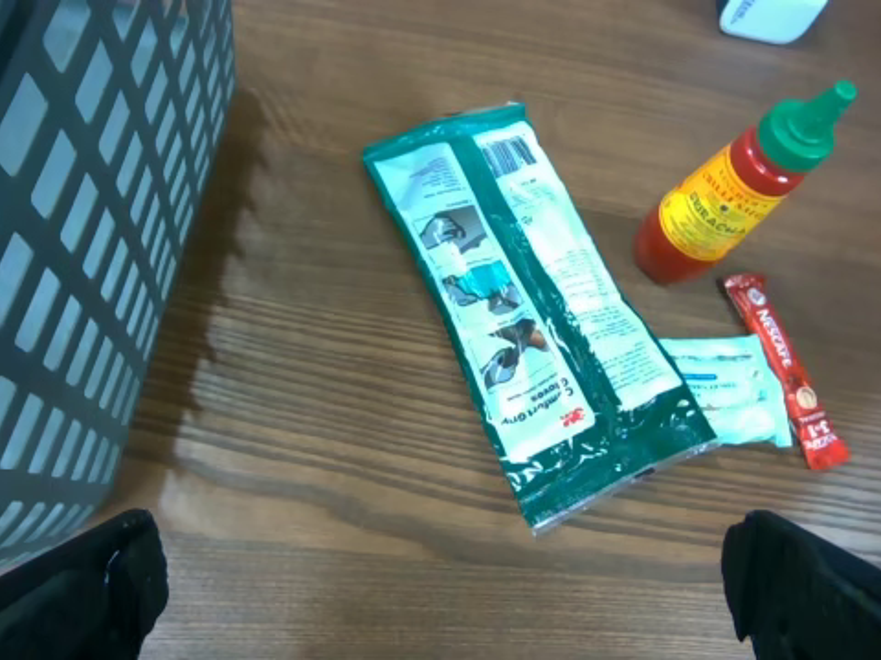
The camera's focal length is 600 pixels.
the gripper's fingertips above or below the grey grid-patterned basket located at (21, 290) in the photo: below
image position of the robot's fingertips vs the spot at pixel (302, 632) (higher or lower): higher
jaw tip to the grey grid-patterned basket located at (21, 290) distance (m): 0.174
